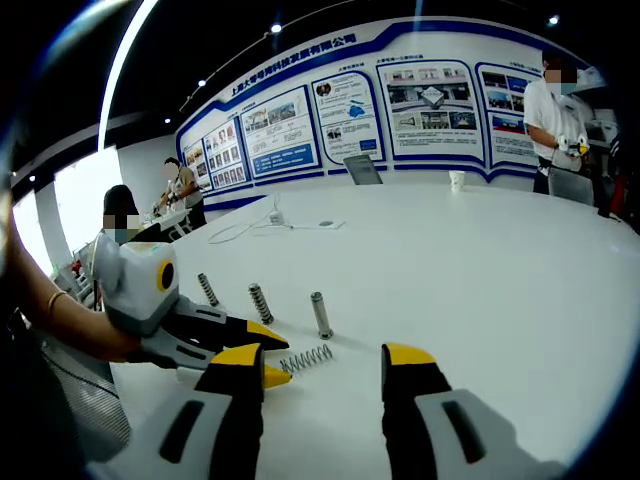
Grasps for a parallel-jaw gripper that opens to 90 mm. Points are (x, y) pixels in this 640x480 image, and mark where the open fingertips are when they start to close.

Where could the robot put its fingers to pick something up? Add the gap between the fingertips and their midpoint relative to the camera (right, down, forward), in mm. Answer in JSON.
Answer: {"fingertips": [[317, 333], [325, 304]], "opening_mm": 44, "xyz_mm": [-2, 73, 210]}

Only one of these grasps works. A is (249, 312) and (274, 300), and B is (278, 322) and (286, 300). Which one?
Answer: A

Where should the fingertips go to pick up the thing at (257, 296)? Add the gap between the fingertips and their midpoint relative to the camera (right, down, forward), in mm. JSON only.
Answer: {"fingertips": [[255, 319], [266, 293]], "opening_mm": 51, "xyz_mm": [-78, 73, 248]}

